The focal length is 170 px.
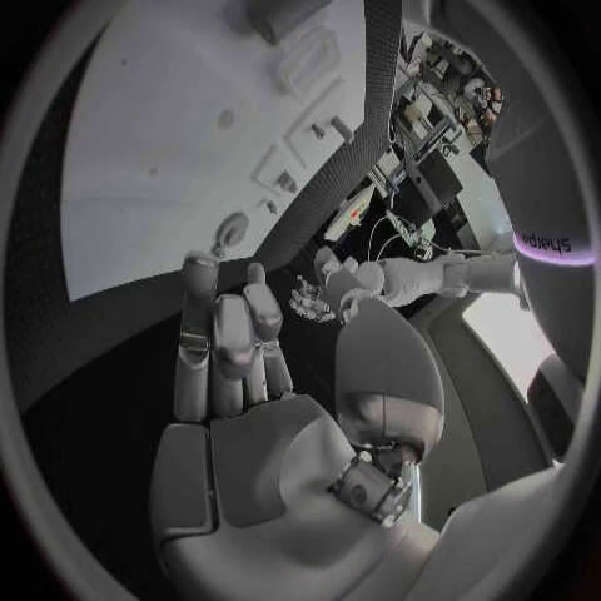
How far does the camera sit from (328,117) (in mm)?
197

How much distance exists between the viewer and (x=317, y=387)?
103.8 cm

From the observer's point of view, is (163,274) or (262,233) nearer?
(163,274)

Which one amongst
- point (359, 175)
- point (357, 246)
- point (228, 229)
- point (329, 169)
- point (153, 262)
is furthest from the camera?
point (357, 246)

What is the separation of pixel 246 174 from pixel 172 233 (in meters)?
0.12

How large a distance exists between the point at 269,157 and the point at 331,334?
4.413 ft

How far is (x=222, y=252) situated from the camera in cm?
27.0

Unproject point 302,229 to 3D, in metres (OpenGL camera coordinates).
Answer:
(0.021, 0.204, -0.588)

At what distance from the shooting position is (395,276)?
37.8 centimetres

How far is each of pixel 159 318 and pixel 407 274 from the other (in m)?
0.58

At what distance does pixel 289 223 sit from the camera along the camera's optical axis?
461mm

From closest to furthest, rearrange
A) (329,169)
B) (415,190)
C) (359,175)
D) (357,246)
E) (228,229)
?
(228,229), (329,169), (359,175), (415,190), (357,246)

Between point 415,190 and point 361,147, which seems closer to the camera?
point 361,147

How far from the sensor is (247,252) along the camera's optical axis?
1.259ft

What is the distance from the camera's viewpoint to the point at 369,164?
0.53 m

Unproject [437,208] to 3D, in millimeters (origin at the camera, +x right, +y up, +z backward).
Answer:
(1004, 520, -869)

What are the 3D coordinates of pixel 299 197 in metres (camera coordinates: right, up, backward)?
(0.008, 0.200, -0.378)

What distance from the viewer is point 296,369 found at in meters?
0.99

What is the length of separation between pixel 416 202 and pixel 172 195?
1.40 metres

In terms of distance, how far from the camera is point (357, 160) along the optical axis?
1.405 ft

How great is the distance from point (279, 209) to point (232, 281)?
0.699 ft

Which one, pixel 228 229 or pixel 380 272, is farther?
pixel 380 272

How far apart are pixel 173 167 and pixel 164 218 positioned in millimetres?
56
